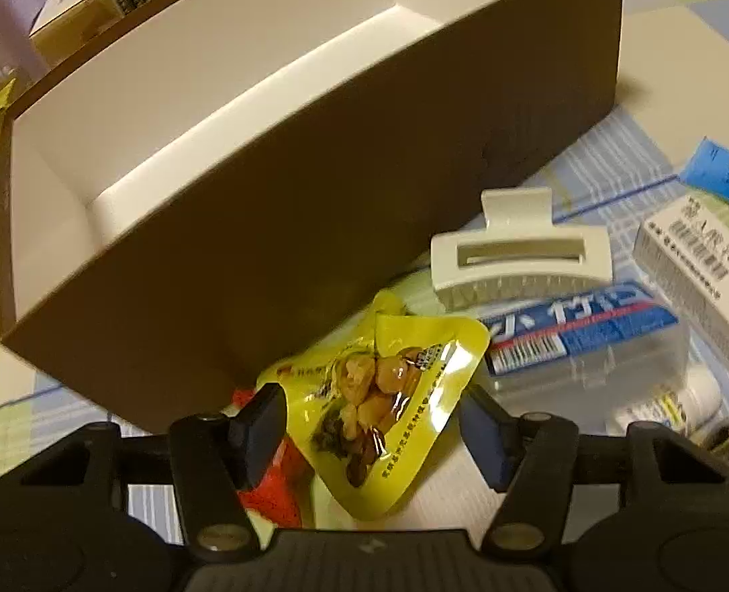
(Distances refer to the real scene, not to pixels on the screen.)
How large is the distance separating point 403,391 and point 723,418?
0.445 feet

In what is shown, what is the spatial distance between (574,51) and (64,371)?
0.880ft

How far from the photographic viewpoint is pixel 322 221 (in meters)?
0.202

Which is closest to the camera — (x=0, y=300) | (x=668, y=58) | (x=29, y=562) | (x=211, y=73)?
(x=29, y=562)

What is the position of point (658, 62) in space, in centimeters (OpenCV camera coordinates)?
(21.4, -16.8, 28.9)

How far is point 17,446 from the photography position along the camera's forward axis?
0.821 ft

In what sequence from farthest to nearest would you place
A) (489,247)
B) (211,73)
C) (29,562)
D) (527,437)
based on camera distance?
(211,73) → (489,247) → (527,437) → (29,562)

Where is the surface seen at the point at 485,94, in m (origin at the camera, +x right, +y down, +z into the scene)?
(0.053, -0.088, 0.203)

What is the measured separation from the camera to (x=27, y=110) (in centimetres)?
28.1

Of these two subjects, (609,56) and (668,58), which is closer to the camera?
(609,56)

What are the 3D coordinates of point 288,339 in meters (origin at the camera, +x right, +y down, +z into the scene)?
(-0.036, 0.021, 0.234)

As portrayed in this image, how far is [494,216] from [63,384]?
196mm

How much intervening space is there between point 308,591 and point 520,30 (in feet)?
0.702

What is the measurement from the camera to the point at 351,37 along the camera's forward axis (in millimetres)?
390

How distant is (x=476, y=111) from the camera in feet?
0.678

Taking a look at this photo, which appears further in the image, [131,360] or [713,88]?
[713,88]

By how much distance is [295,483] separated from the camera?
20.1cm

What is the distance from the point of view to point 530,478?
2.94 inches

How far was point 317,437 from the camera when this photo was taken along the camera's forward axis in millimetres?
184

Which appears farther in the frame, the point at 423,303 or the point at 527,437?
the point at 423,303

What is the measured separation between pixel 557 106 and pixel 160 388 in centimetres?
23.7

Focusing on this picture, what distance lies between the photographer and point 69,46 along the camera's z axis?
1.107 feet

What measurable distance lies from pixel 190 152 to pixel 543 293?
0.284 meters
